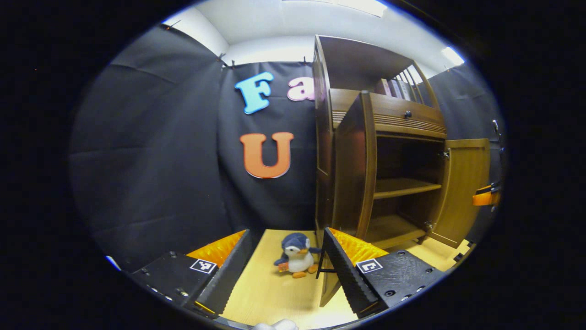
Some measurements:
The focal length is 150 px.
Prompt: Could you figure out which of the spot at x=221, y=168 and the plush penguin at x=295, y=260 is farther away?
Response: spot at x=221, y=168

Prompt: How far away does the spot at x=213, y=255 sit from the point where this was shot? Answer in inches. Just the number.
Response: 3.3

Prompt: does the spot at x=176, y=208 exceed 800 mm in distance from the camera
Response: no

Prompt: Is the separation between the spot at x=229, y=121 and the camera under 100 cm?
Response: yes

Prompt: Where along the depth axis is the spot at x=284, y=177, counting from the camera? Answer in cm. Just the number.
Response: 83.9

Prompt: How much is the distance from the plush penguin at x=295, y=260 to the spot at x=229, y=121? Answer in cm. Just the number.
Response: 87.2

